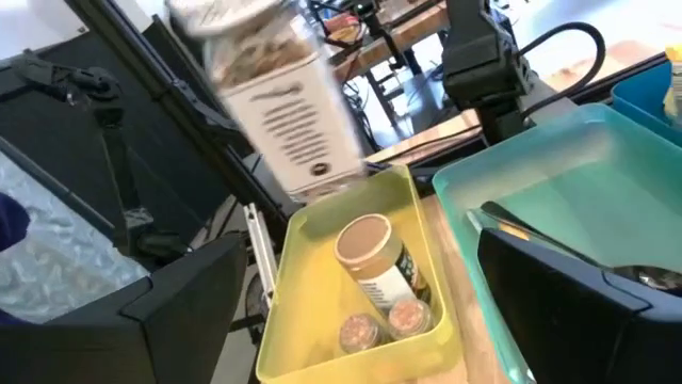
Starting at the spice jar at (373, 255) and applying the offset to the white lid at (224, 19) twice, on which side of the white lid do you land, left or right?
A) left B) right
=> A) left
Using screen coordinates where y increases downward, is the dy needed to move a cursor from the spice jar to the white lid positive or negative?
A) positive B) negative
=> B) negative
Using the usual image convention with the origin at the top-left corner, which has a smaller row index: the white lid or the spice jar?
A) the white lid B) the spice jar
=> A) the white lid
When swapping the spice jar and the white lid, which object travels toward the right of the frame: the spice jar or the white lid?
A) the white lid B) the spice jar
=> A) the white lid
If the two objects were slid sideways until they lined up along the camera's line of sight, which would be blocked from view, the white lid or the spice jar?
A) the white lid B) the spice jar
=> B) the spice jar
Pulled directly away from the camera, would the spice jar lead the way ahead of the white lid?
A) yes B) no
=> A) yes
